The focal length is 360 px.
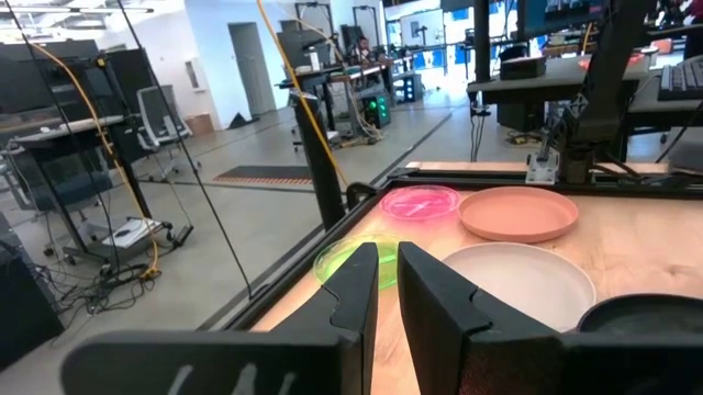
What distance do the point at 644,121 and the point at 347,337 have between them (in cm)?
115.0

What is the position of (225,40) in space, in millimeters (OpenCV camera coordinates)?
(-2215, -2779, 6079)

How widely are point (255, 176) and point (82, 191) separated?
1.751 meters

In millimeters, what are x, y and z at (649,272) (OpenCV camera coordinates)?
(364, 88, 434)

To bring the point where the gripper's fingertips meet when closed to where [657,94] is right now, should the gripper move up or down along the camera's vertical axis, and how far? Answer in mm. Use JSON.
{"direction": "up", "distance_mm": 296}

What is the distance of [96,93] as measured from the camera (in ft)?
8.642

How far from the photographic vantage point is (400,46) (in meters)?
5.539

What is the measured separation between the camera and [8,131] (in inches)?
99.49

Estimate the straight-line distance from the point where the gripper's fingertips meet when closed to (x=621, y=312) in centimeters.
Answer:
38.0

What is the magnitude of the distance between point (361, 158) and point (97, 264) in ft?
8.955

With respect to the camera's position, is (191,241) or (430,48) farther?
(430,48)

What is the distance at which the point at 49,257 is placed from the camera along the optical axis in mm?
3071

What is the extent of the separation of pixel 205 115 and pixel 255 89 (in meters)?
1.009

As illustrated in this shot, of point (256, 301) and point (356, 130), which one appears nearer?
point (256, 301)

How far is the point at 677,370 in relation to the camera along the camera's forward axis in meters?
0.034

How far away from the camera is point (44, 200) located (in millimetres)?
2730

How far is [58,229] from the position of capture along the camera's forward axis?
320.6 centimetres

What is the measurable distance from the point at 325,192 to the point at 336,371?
1861mm

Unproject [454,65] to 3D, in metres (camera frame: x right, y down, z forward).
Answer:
(1.591, -2.174, 5.652)

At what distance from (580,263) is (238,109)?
6.733 metres

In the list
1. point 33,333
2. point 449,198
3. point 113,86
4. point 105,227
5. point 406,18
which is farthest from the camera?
point 406,18

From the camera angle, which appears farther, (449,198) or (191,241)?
(191,241)

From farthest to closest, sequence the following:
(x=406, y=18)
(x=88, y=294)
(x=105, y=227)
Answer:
(x=406, y=18) > (x=105, y=227) > (x=88, y=294)

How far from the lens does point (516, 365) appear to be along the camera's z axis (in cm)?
4.2

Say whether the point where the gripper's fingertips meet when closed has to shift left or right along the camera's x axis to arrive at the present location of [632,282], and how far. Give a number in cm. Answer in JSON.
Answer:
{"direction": "right", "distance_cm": 32.4}

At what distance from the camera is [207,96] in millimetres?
6168

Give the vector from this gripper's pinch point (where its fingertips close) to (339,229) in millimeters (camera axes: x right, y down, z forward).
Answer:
(-36, 33, 538)
